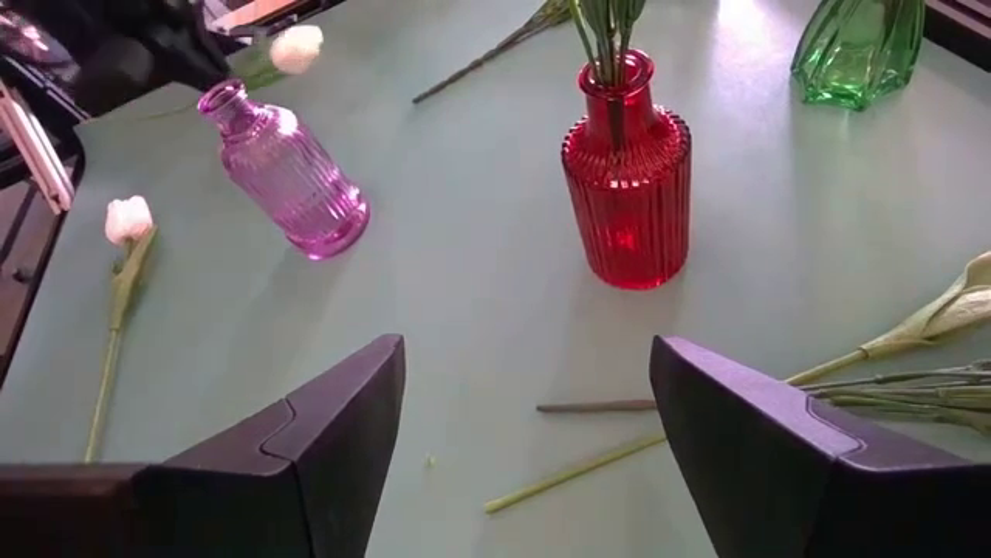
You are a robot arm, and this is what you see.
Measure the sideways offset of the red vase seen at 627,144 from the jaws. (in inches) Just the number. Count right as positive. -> +1.9
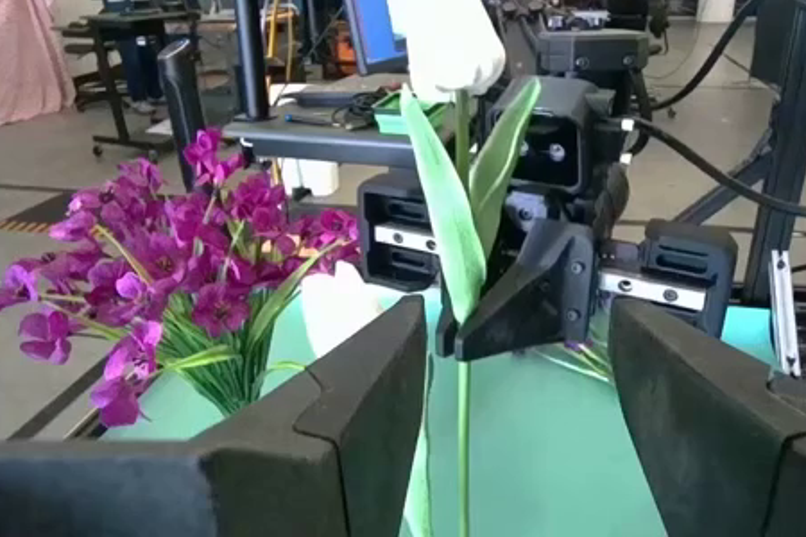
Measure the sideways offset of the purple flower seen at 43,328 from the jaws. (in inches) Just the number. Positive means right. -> -9.5
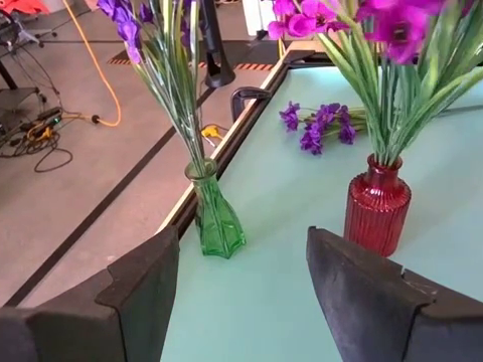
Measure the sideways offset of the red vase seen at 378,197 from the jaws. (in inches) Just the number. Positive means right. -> +6.1
